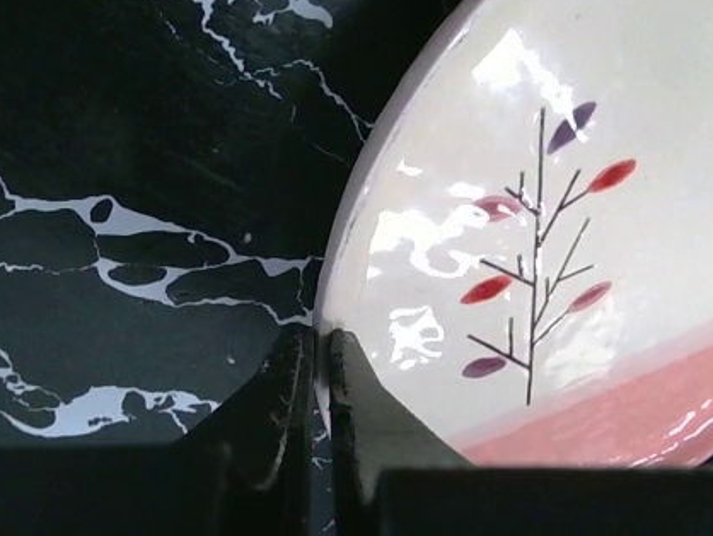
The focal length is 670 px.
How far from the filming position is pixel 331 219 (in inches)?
7.09

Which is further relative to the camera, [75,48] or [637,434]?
[637,434]

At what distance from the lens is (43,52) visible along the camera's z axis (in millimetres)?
145

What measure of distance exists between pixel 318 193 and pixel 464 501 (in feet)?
0.47

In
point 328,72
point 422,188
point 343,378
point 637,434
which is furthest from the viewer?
point 637,434

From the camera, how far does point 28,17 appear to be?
14.1cm

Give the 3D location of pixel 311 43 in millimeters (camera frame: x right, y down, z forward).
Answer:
(-11, -54, 157)

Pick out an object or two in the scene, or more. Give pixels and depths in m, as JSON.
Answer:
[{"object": "pink sprig plate", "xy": [640, 147], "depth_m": 0.157}]

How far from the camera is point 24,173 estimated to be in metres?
0.16

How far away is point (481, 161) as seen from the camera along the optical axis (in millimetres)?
143

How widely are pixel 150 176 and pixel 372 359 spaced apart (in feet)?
0.23

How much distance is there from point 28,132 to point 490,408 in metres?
0.14

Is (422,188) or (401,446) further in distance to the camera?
(422,188)

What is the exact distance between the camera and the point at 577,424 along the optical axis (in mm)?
219

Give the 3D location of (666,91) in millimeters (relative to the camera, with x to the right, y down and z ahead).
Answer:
(69, -40, 150)

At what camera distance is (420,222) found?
0.479ft

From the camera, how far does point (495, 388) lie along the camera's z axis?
19.2 cm

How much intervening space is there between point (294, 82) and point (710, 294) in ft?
0.46
